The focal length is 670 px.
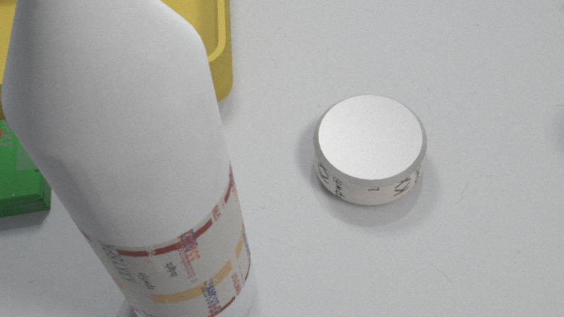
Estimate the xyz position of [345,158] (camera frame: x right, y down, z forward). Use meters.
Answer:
(0.047, 0.000, 0.489)

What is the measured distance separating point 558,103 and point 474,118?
7.1cm

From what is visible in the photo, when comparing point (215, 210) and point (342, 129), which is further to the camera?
point (342, 129)

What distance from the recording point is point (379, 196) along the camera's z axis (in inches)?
19.31

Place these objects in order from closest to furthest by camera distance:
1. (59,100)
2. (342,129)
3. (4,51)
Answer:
(59,100) → (342,129) → (4,51)

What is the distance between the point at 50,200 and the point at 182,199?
0.26m

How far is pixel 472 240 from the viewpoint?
0.49 meters

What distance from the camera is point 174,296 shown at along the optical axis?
381 millimetres

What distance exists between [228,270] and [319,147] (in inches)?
5.48

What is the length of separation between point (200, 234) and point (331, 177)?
6.82 inches

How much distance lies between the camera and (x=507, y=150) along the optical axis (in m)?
0.53

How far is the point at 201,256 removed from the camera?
1.165 ft

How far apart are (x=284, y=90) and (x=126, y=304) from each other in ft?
0.72

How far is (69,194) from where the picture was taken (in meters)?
0.29

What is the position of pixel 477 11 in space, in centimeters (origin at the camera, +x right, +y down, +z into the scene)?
(17.8, -13.5, 61.0)

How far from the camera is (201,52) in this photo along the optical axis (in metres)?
0.28

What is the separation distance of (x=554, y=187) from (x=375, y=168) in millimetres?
141

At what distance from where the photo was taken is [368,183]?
47.9 cm

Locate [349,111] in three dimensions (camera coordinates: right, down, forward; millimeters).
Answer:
(52, -36, 512)

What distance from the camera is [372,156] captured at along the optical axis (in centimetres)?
48.8

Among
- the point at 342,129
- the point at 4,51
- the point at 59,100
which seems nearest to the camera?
the point at 59,100
